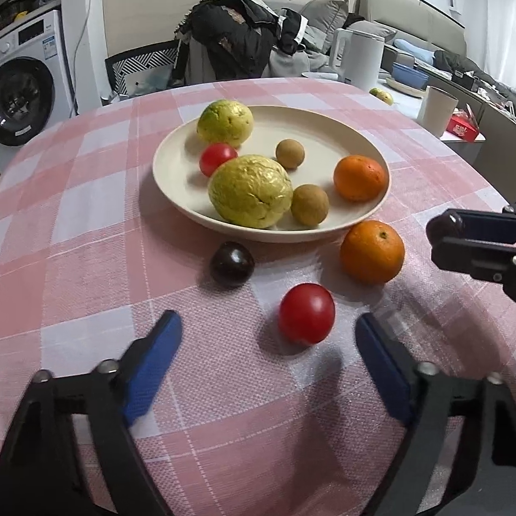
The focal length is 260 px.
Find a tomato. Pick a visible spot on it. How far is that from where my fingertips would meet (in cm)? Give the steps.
Where the fingertips would meet: at (267, 313), depth ~ 13.1 cm
Tomato: at (306, 313), depth ~ 11.3 cm
Forward = object depth - fingertip depth = 11.3 - 13.1 = -1.8 cm
Right of the fingertips ~ 1.8 cm
Down from the fingertips ~ -0.4 cm
Total distance = sqrt(forward**2 + right**2 + down**2) = sqrt((-1.8)**2 + 1.8**2 + (-0.4)**2) = 2.6 cm
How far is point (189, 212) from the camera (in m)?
0.150
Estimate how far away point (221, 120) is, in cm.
21.0
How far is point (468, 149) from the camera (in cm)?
71.6
